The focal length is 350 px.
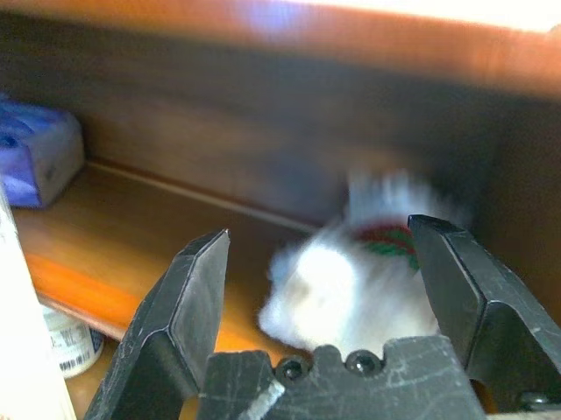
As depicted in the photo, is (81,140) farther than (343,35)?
Yes

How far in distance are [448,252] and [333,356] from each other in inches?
1.62

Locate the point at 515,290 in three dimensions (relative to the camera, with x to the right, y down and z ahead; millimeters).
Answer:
(48, 17, 70)

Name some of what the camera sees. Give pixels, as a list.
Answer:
- toy (351, 289)

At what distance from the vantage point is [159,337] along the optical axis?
6.8cm

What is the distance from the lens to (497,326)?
0.069 m

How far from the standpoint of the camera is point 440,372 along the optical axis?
58mm

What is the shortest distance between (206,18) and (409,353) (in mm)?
104

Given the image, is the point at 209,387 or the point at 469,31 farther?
the point at 469,31

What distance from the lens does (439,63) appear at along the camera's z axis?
3.41 inches

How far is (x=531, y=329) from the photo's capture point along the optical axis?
0.062m

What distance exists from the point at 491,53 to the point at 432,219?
0.045m

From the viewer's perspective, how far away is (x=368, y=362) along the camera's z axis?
2.49 inches

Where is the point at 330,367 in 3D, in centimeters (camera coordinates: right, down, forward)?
(1.0, 2.9, 6.2)

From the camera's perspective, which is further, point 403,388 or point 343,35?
point 343,35

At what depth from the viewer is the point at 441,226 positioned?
96 millimetres

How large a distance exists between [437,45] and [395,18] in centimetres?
1.2

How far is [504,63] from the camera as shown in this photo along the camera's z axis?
8.2 centimetres
